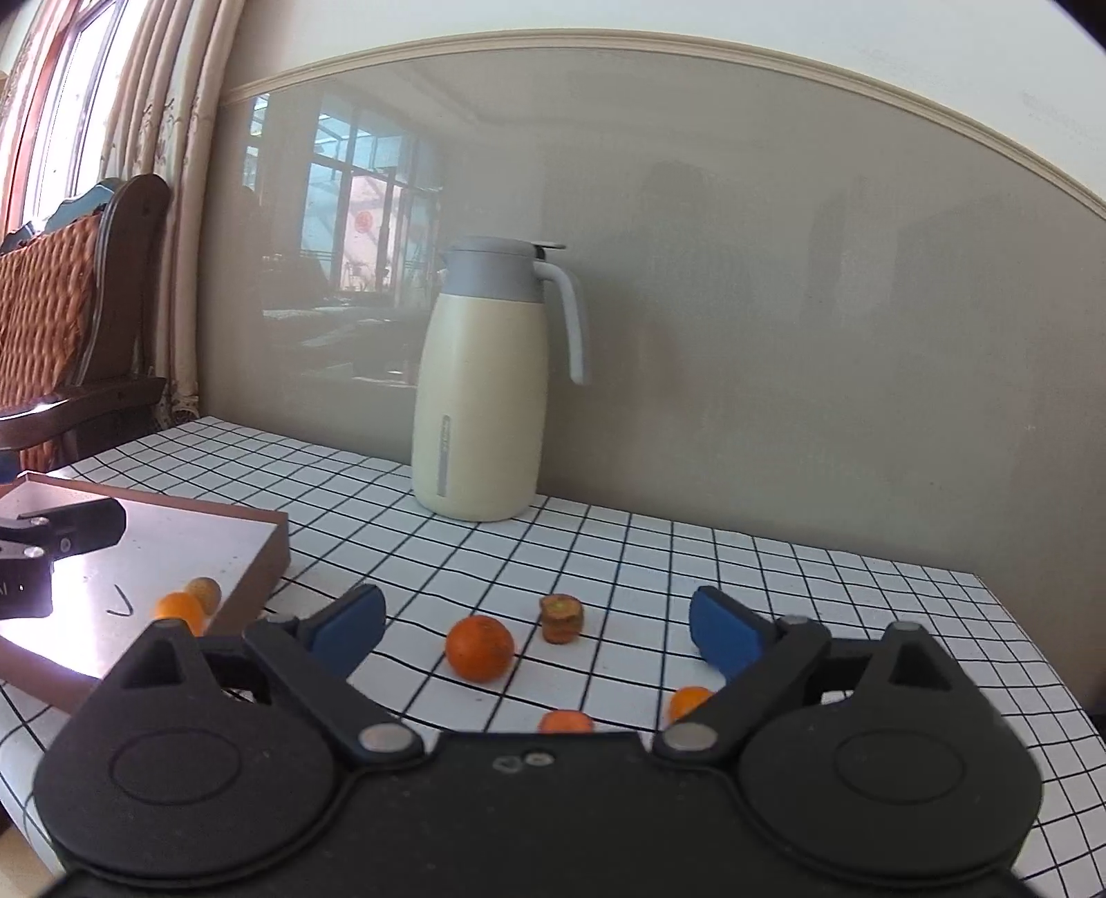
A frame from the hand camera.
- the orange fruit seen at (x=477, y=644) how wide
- The orange fruit seen at (x=477, y=644) is roughly 4.0 cm across.
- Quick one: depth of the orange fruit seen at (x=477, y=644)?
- By my estimate, the orange fruit seen at (x=477, y=644) is 28.5 cm from the camera.
